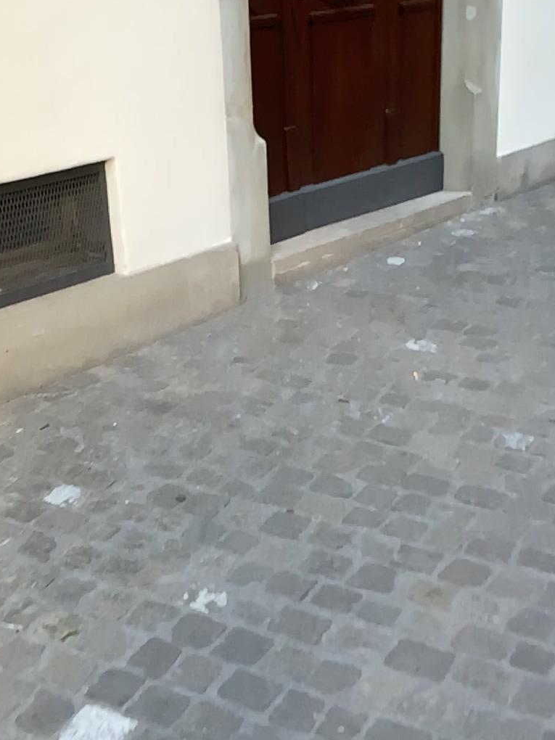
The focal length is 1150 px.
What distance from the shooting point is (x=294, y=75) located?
4289 mm

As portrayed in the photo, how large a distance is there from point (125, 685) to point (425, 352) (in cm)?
177

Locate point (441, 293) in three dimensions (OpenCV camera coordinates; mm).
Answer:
(577, -270, 4087)

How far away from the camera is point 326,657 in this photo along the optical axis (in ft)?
7.00

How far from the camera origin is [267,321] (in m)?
3.86

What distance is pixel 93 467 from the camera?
2880mm

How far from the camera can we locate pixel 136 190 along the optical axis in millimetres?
3567

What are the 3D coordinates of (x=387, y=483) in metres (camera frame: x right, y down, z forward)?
(0.26, 0.27, 2.78)

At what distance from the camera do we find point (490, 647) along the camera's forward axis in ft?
7.10

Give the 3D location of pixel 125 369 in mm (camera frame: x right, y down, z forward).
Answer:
(-461, -1, 3476)

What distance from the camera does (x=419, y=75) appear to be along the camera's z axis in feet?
16.1

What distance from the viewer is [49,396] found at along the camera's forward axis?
3300 mm

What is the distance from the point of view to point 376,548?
2495mm

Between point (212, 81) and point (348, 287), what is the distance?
2.98ft
